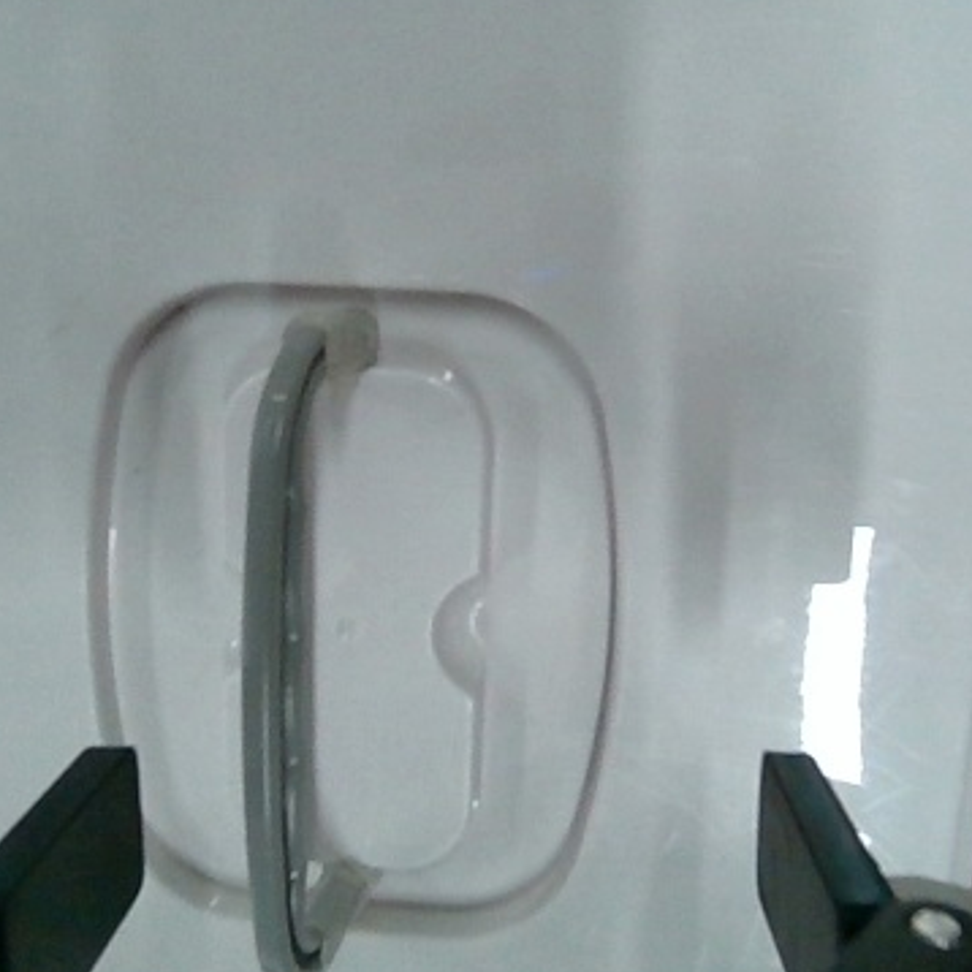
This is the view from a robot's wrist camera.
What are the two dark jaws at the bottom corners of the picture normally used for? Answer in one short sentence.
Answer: They are used to grip and hold objects.
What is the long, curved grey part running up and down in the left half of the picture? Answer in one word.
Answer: Handle
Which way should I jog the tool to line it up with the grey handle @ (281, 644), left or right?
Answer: left
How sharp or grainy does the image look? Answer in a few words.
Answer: Slightly soft and grainy
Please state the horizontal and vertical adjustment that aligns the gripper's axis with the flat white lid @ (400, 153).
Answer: 9 millimeters left and 104 millimeters up
